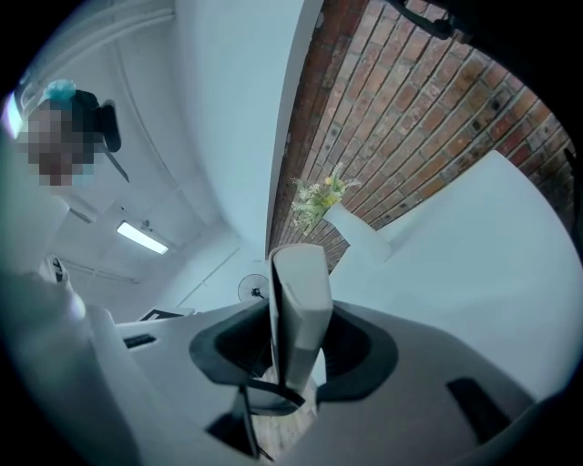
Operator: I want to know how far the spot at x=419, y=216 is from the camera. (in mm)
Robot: Somewhere near 346 mm.
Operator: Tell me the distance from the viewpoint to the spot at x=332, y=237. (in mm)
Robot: Looks like 1091 mm.
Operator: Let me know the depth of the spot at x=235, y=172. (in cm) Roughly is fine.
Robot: 117 cm.
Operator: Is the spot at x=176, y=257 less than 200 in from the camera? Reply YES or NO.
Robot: YES
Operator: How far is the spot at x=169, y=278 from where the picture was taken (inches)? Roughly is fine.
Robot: 108 in, roughly.
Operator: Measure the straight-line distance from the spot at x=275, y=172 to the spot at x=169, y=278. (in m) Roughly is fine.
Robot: About 3.91 m.
